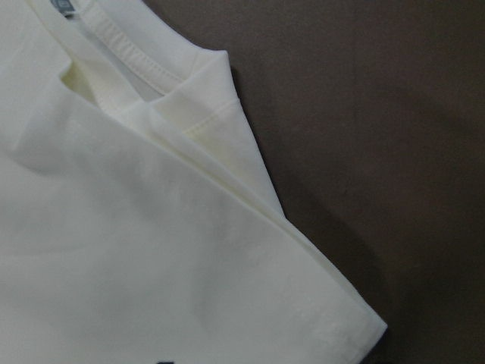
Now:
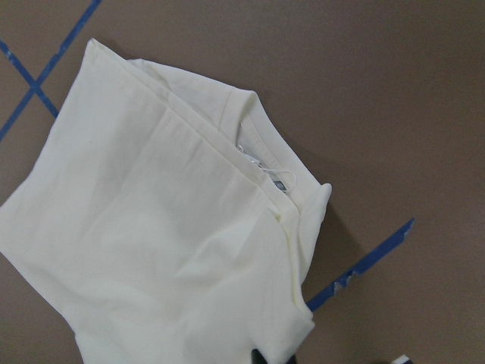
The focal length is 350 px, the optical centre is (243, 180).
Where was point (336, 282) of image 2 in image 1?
out of view
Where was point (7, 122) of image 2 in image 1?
out of view
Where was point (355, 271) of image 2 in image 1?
out of view
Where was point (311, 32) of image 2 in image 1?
out of view
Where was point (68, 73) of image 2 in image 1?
out of view
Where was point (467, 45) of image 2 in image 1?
out of view
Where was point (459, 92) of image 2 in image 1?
out of view
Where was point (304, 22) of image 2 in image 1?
out of view
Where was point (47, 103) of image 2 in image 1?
out of view
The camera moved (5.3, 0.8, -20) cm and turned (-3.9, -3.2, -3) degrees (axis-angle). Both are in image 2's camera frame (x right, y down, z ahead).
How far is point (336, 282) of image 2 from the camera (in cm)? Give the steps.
In image 1: out of view, so can't triangulate
Depth ~ 32.3 cm
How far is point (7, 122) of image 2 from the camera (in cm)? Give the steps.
In image 1: out of view, so can't triangulate
Depth ~ 44.3 cm
